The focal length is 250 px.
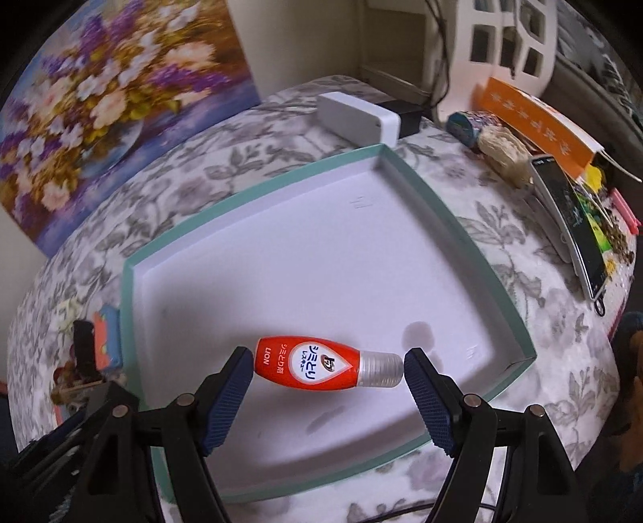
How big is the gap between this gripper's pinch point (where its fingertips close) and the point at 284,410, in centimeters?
6.4

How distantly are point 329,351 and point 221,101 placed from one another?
426 mm

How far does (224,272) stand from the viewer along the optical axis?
0.664 ft

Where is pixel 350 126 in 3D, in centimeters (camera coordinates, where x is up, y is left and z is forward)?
(18.1, -2.8, 24.2)

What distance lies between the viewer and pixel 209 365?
0.560 ft

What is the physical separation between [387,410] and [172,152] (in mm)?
467

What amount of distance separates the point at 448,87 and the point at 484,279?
0.867 ft

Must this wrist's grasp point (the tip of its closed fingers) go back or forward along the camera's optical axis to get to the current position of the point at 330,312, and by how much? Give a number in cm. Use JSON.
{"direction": "forward", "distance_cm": 4.9}

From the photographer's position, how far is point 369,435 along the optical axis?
5.56 inches

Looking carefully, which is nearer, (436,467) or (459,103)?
(436,467)

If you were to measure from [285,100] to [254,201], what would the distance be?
0.267 meters

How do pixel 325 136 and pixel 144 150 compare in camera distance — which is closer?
pixel 325 136

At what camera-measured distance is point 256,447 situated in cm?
14.3

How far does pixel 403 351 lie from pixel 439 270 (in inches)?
2.80

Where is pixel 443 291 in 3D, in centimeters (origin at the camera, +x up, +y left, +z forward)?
(-0.6, -9.0, 17.5)

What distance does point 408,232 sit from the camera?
0.199 metres

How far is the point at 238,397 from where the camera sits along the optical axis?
90 mm

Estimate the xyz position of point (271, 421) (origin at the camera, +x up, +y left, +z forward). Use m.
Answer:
(-0.096, 0.039, 0.151)

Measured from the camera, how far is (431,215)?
19.2 centimetres

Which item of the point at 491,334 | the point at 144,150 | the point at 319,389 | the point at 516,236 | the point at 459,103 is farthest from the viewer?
the point at 144,150

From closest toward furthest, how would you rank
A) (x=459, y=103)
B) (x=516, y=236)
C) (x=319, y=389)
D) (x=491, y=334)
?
(x=319, y=389), (x=491, y=334), (x=516, y=236), (x=459, y=103)

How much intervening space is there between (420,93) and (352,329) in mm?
418

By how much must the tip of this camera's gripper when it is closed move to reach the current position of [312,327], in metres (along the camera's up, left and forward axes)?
(0.005, 0.011, 0.046)

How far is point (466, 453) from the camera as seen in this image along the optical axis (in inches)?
1.85

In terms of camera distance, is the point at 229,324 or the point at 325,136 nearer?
the point at 229,324

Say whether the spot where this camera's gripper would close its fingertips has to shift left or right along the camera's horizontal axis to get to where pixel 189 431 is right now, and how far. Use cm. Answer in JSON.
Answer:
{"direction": "left", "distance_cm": 4.2}

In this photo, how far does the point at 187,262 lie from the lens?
8.34 inches
